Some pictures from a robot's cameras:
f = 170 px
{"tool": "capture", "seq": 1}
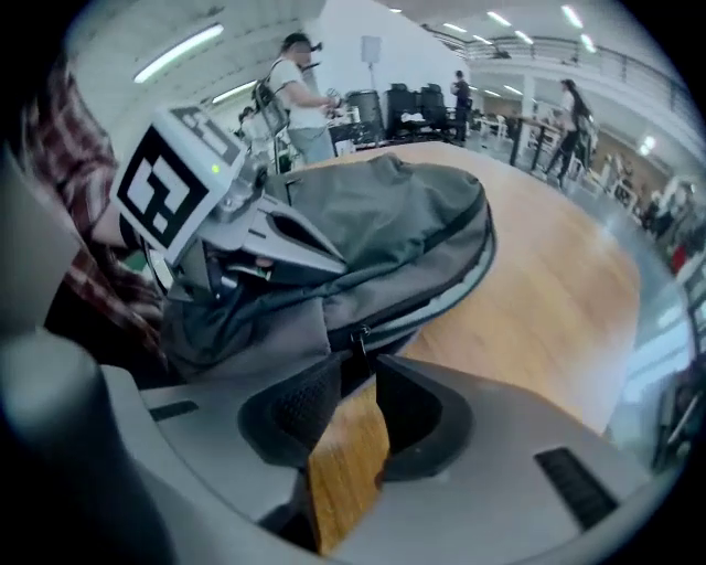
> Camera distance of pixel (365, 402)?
Around 12.2 centimeters.
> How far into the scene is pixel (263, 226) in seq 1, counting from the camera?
Roughly 11.3 centimeters from the viewpoint.
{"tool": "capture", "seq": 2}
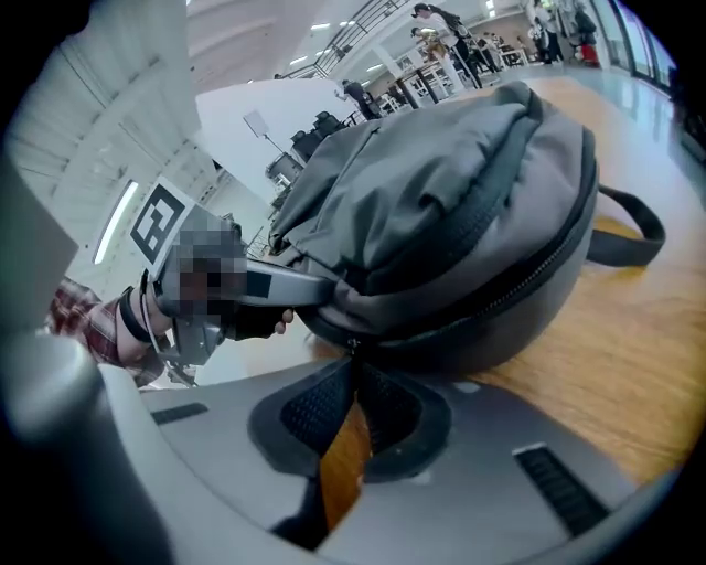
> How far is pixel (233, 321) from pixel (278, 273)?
approx 7.4 centimeters
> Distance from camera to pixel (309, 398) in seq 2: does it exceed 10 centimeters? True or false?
False.
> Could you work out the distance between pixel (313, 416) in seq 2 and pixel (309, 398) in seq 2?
Best guess: 1.4 centimeters.
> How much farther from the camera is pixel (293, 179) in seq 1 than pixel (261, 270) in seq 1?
About 15.0 centimeters.
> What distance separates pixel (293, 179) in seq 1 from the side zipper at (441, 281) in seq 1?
I'd say 29.2 centimeters.
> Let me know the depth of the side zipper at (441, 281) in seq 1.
13.7 centimeters, roughly.
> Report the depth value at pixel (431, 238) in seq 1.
It's roughly 16.5 centimeters from the lens.
